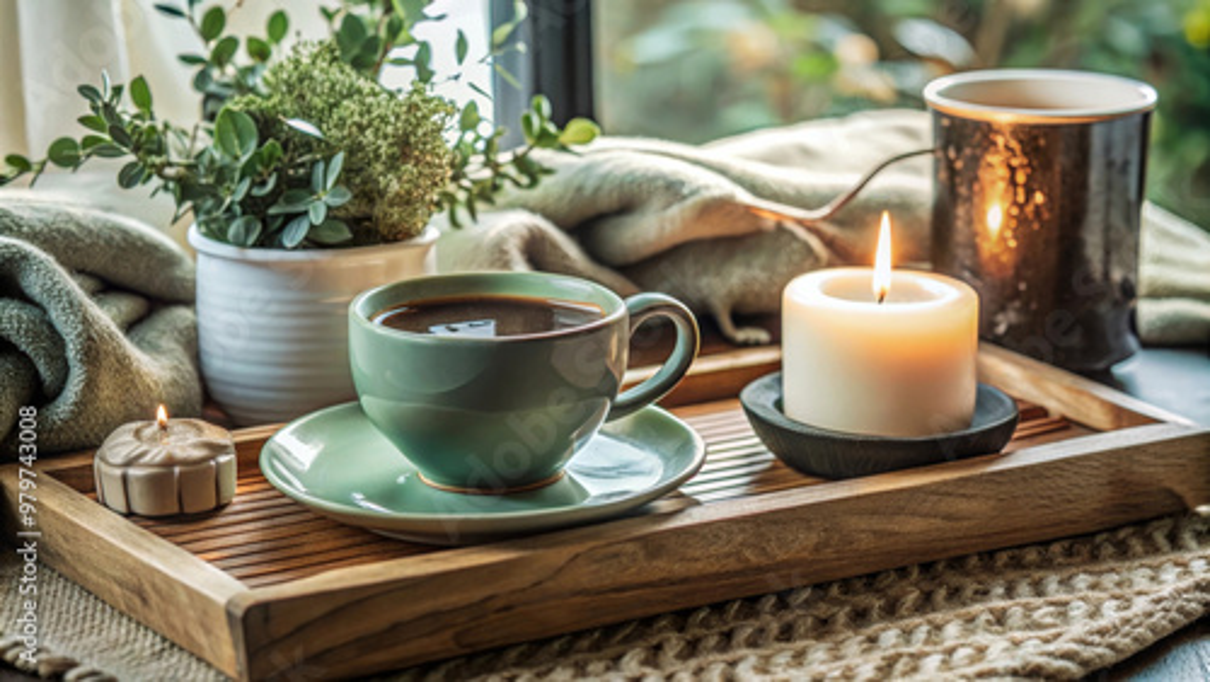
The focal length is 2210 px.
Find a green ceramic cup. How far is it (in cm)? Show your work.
Pixel: (504, 380)
Edges: (359, 395), (695, 354)
Span in pixels = √((695 − 359)² + (395 − 354)²) = 338 px
True span ≈ 11.2 cm
Depth = focal length × true span / span in pixels = 2210 × 11.2 / 338 = 73.2 cm
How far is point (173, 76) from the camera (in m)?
0.960
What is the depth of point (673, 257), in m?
0.965
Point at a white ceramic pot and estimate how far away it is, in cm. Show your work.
Pixel: (289, 320)
Edges: (204, 378), (434, 228)
Span in pixels = √((434 − 204)² + (378 − 228)²) = 275 px
True span ≈ 10.4 cm
Depth = focal length × true span / span in pixels = 2210 × 10.4 / 275 = 83.6 cm
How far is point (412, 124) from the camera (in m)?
0.824
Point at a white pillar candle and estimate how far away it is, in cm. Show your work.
Pixel: (879, 351)
Edges: (782, 339), (974, 361)
Span in pixels = √((974 − 782)² + (361 − 339)²) = 193 px
True span ≈ 6.8 cm
Depth = focal length × true span / span in pixels = 2210 × 6.8 / 193 = 77.9 cm
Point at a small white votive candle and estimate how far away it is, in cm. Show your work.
Pixel: (165, 467)
Edges: (95, 470), (233, 463)
Span in pixels = √((233 − 95)² + (470 − 463)²) = 138 px
True span ≈ 4.7 cm
Depth = focal length × true span / span in pixels = 2210 × 4.7 / 138 = 75.3 cm
